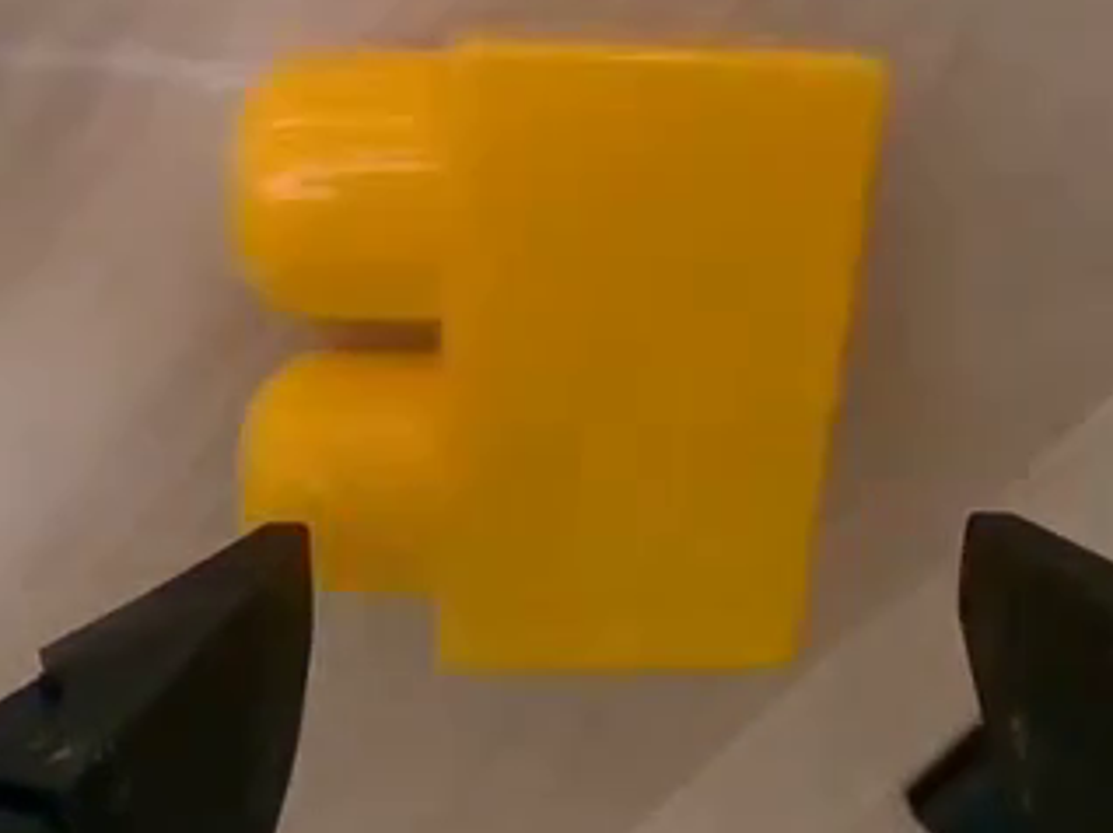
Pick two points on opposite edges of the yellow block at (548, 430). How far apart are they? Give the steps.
Physical size ≈ 6.2 cm
Edge pixels: (541, 666), (561, 47)
Size in pixels = sqrt((561 - 541)^2 + (666 - 47)^2) = 619 px
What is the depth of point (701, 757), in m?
0.17
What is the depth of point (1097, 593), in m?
0.08
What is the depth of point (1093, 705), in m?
0.08
